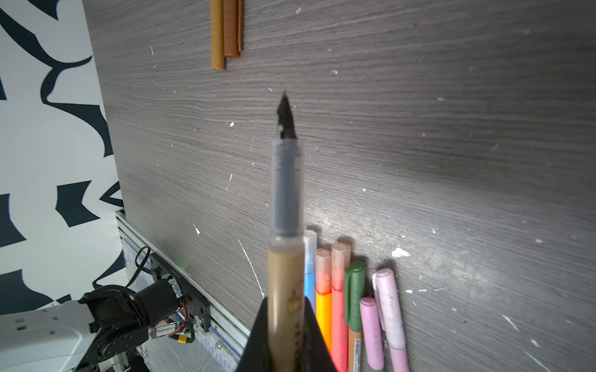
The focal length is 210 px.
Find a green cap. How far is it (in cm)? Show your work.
Position in the image: (354, 276)
Edge pixels: (351, 330), (355, 260)
Size in the image = sqrt((355 - 351)^2 + (330 - 260)^2) = 70 px
Actual size ≈ 5.8 cm
Depth = focal length * actual size / size in the image = 210 * 5.8 / 70 = 17.4 cm
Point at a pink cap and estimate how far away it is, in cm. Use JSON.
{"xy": [340, 248], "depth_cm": 17.3}
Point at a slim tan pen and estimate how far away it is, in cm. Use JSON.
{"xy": [218, 59], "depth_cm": 20.6}
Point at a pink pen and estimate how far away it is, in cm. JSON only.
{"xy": [383, 279], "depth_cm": 15.3}
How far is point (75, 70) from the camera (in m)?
0.450
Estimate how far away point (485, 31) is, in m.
0.105
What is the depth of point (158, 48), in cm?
28.4
